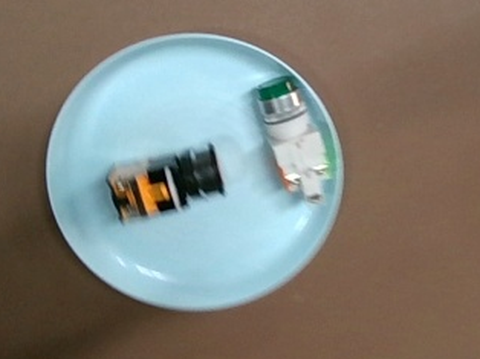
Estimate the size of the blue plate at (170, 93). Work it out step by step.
Real size ≈ 18.7 cm
Edges: (46, 171), (343, 171)
Size in the image = 343 - 46 = 297 px
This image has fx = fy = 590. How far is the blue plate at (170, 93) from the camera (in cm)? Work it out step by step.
Distance = focal length * real size / size in the image = 590 * 18.7 / 297 = 37.1 cm
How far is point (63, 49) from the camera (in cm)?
35.6
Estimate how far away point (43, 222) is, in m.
0.389
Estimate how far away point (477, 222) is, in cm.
44.7
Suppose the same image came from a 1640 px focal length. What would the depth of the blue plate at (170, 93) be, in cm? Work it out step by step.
Distance = focal length * real size / size in the image = 1640 * 18.7 / 297 = 103.3 cm
